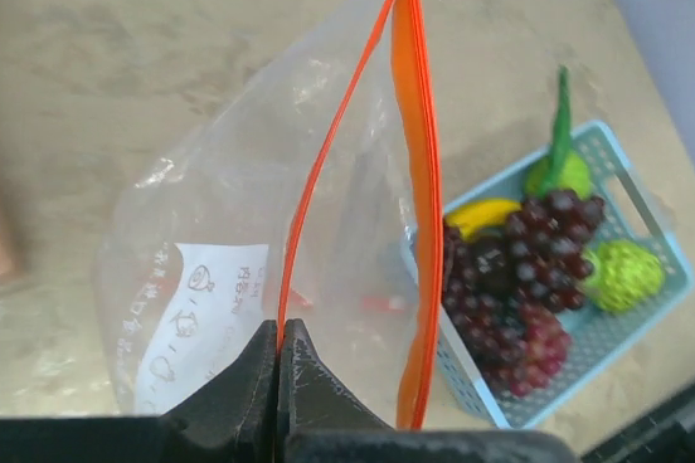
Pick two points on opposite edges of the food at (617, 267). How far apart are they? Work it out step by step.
Physical size ≈ 7.1 cm
Edge pixels: (603, 242), (638, 302)
Apparent size = √((638 − 603)² + (302 − 242)²) = 69 px
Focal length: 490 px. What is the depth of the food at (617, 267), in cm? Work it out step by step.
Depth = focal length × physical size / apparent size = 490 × 7.1 / 69 = 50.4 cm
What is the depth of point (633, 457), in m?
0.553
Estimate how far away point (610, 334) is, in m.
0.504
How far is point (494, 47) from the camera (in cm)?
61.0
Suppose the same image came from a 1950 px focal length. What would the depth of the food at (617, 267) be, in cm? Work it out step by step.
Depth = focal length × physical size / apparent size = 1950 × 7.1 / 69 = 200.7 cm
